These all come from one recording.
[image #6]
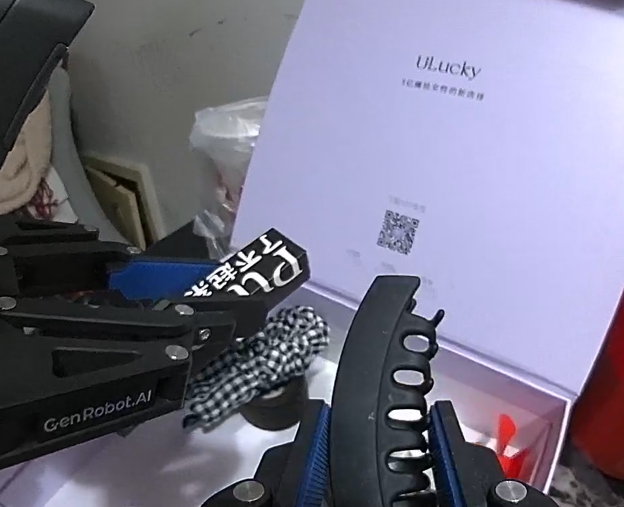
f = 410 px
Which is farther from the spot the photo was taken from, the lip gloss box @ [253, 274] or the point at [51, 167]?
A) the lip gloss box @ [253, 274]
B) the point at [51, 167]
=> B) the point at [51, 167]
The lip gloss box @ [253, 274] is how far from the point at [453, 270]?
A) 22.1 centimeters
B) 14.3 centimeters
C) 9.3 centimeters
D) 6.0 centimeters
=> C) 9.3 centimeters
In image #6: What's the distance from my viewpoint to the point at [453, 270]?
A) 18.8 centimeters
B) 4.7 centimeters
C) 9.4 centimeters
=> A) 18.8 centimeters
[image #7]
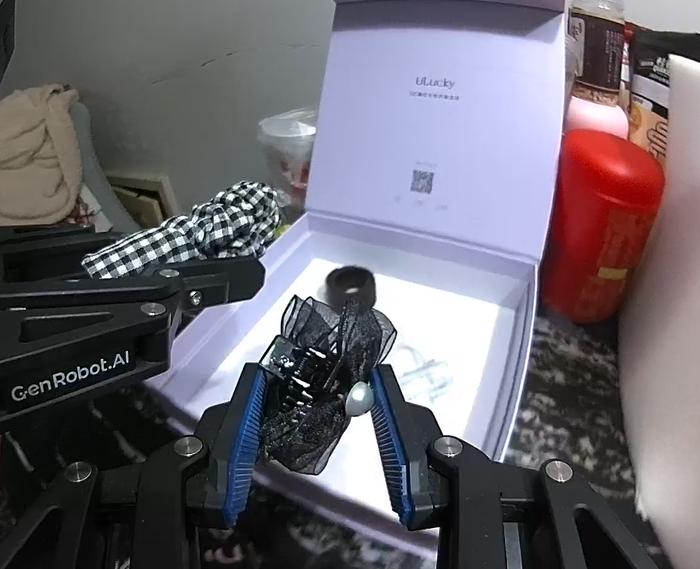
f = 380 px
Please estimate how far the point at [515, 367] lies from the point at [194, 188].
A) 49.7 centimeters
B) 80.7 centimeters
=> B) 80.7 centimeters
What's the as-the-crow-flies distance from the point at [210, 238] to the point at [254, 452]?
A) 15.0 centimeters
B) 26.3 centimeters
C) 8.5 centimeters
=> C) 8.5 centimeters
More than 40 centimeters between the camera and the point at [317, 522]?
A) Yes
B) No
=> B) No
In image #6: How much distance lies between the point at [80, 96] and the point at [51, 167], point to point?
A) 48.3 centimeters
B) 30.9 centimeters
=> B) 30.9 centimeters
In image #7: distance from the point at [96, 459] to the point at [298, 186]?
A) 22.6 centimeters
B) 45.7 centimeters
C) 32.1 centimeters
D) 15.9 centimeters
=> C) 32.1 centimeters
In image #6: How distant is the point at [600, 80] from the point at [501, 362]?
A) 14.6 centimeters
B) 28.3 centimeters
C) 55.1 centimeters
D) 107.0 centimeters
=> A) 14.6 centimeters
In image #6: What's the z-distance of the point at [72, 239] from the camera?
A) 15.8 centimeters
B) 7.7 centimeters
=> A) 15.8 centimeters
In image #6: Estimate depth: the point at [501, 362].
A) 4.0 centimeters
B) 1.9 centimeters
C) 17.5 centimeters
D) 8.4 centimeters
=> C) 17.5 centimeters
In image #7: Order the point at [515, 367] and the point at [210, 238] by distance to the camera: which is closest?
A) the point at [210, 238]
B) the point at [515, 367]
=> A) the point at [210, 238]
